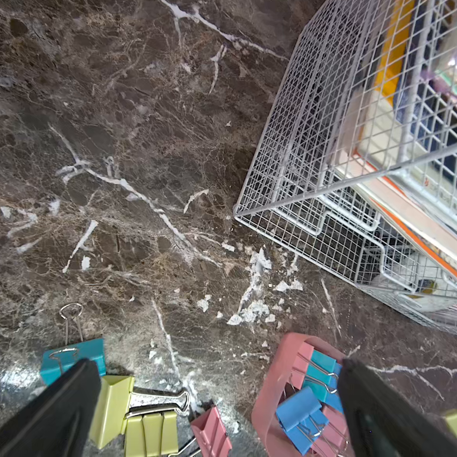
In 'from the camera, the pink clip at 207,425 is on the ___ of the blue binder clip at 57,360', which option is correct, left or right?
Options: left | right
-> right
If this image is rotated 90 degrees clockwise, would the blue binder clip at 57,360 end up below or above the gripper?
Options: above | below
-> above
